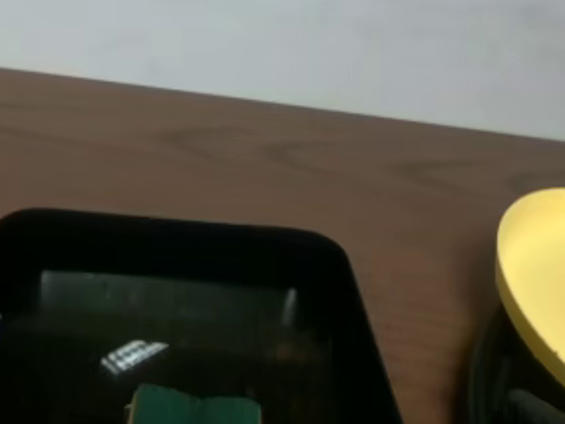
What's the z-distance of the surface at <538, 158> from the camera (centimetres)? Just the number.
60.0
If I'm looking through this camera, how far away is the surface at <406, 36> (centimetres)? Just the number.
57.1
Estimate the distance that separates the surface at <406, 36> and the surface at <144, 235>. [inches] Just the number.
13.2
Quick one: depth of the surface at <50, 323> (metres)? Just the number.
0.320
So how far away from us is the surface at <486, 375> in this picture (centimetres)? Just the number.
34.5
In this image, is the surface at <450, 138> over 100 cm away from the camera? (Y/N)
N.
